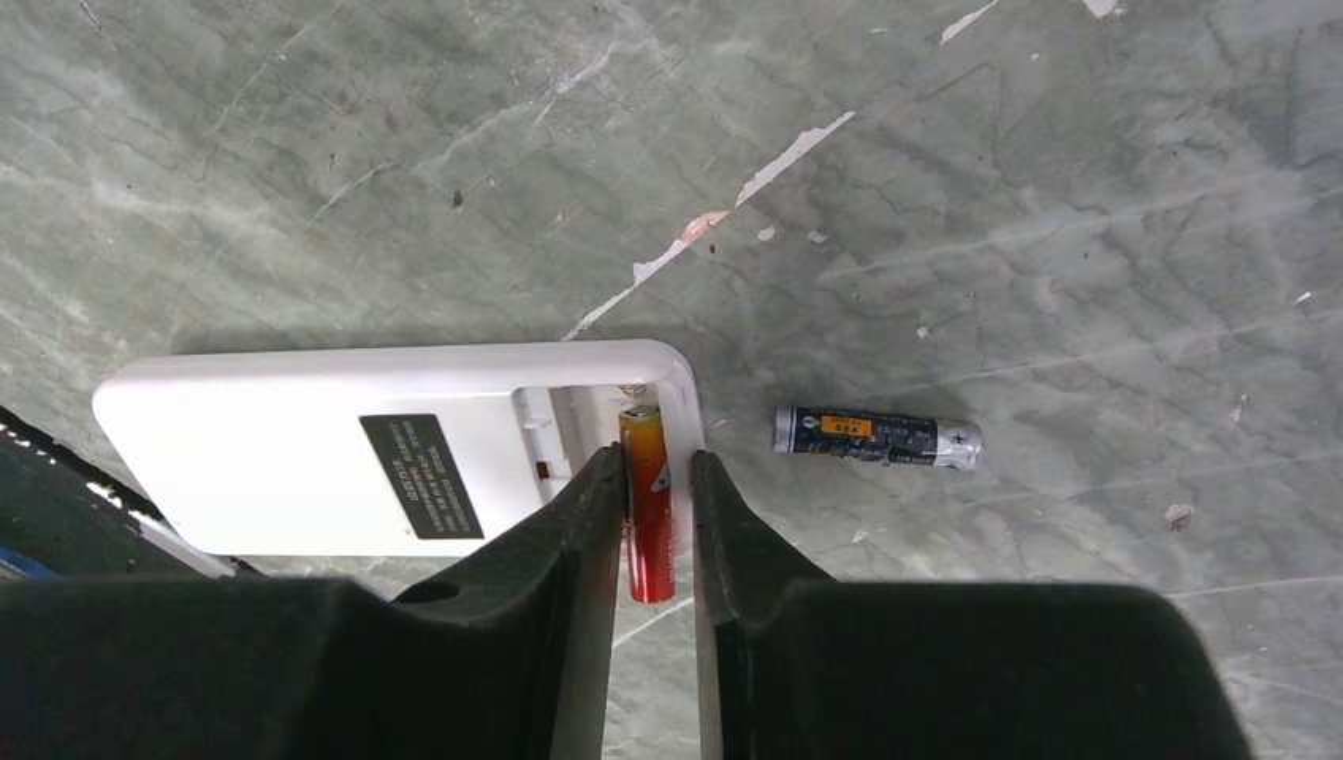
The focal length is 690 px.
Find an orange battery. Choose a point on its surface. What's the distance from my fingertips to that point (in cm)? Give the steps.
Where the fingertips would meet: pixel (657, 463), depth: about 14.9 cm
Orange battery: pixel (650, 529), depth: about 14.7 cm
Forward = object depth - fingertip depth = 14.7 - 14.9 = -0.2 cm
Right of the fingertips: about -0.1 cm
Down from the fingertips: about 1.4 cm
Distance = sqrt(forward^2 + right^2 + down^2) = sqrt((-0.2)^2 + (-0.1)^2 + 1.4^2) = 1.4 cm
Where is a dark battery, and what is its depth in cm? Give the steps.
Position in the image: (865, 436)
Edge pixels: (775, 428), (982, 446)
Size in pixels = sqrt((982 - 775)^2 + (446 - 428)^2) = 208 px
Physical size: about 4.1 cm
Depth = focal length * physical size / size in pixels = 690 * 4.1 / 208 = 13.6 cm
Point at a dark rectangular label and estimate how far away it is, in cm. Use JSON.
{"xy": [407, 442], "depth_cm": 14.5}
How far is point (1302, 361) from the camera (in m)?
0.13
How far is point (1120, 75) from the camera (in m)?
0.10
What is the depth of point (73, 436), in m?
0.19
